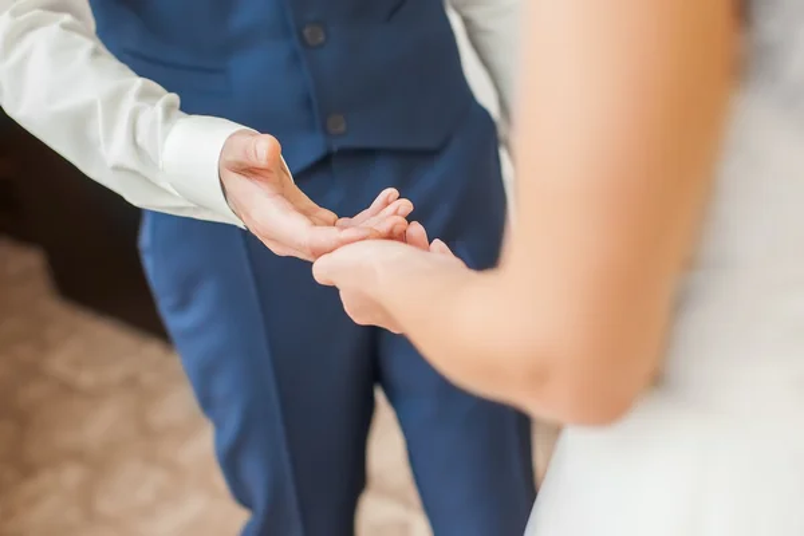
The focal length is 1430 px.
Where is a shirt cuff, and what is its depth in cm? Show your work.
Location: (198, 162)
Opposite edges: (190, 115), (208, 209)
Size in the image = √((208 − 190)² + (209 − 115)²) = 96 px
Physical size ≈ 8.0 cm
Distance = focal length × physical size / size in the image = 1430 × 8.0 / 96 = 119.2 cm
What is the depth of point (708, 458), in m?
0.934
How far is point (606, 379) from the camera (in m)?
0.832
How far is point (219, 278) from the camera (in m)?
1.348
